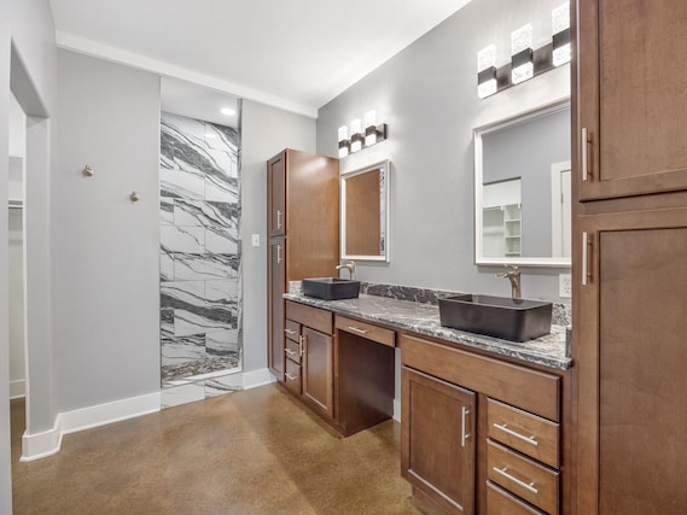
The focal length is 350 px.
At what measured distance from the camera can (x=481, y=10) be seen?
6.52ft

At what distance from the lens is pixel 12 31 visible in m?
1.44

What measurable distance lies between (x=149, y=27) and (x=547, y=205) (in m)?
2.74

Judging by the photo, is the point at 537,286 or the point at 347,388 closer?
the point at 537,286

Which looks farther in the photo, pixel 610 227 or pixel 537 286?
pixel 537 286

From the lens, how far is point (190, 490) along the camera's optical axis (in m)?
1.87

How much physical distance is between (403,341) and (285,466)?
107 cm

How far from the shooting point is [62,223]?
249 cm

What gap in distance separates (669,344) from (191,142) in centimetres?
411

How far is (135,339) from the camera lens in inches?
109

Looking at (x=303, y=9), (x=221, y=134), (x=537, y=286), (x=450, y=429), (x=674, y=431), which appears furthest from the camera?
(x=221, y=134)

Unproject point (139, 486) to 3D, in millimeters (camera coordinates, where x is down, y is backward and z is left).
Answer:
(1223, -1915, 1083)

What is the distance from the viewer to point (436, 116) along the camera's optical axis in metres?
2.29

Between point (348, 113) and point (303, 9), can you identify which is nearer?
point (303, 9)

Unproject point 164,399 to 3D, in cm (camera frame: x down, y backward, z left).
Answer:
(115, -290, 144)

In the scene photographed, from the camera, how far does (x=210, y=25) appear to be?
7.74 ft

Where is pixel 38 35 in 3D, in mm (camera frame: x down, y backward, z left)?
(-1171, -1915, 1603)

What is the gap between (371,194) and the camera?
9.32 feet

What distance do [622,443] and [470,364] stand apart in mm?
510

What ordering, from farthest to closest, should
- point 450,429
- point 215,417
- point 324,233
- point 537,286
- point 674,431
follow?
point 324,233 > point 215,417 > point 537,286 > point 450,429 > point 674,431

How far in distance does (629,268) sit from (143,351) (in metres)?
3.09

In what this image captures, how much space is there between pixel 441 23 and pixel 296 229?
1.83 m

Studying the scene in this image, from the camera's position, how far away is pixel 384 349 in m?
2.57
